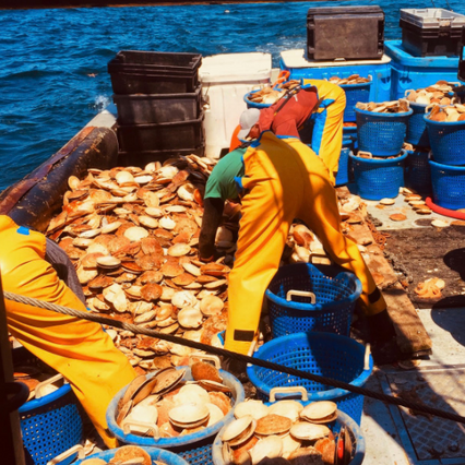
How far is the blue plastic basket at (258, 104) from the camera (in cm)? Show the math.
Edge pixels: (245, 104), (271, 104)
Actual size: about 26.4 cm
Size in pixels = 271 - 245 = 26 px
Focal length: about 590 px
Distance from the camera = focal length * actual size / size in pixels = 590 * 26.4 / 26 = 599.1 cm
